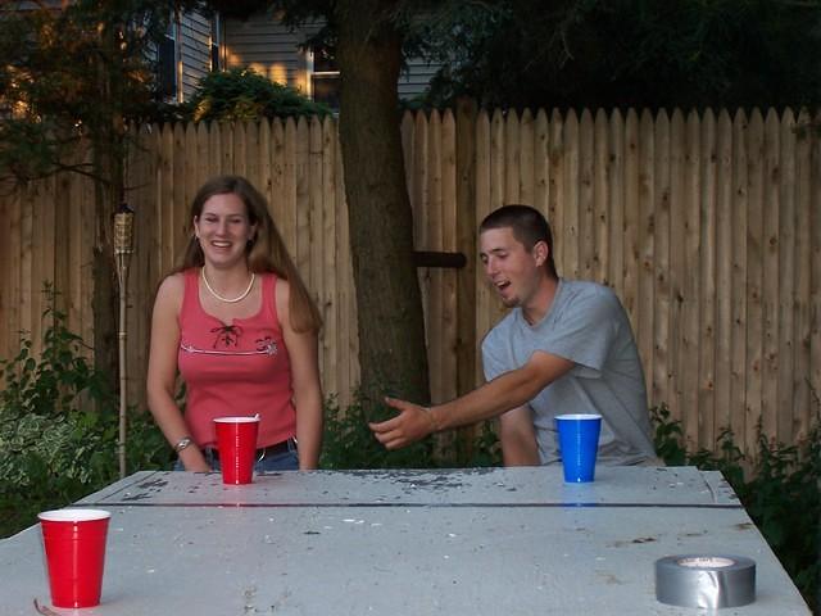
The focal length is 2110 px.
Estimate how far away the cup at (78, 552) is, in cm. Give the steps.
Edges: (74, 508), (74, 609)
Real size: about 13.5 cm
Size in pixels = 609 - 508 = 101 px
Depth = focal length * real size / size in pixels = 2110 * 13.5 / 101 = 282.0 cm
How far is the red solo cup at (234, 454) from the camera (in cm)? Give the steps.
Edges: (236, 416), (239, 485)
Real size: about 13.7 cm
Size in pixels = sqrt((239 - 236)^2 + (485 - 416)^2) = 69 px
Depth = focal length * real size / size in pixels = 2110 * 13.7 / 69 = 418.9 cm
